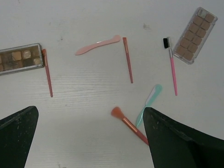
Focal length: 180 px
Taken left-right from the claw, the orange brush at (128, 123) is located 7.0 cm to the right.
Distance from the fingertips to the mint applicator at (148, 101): 26.8 cm.
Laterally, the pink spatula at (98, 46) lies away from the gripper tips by 0.7 cm to the right.
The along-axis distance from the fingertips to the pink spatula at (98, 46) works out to 24.1 cm.
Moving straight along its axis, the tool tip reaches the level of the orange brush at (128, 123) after 10.3 cm.
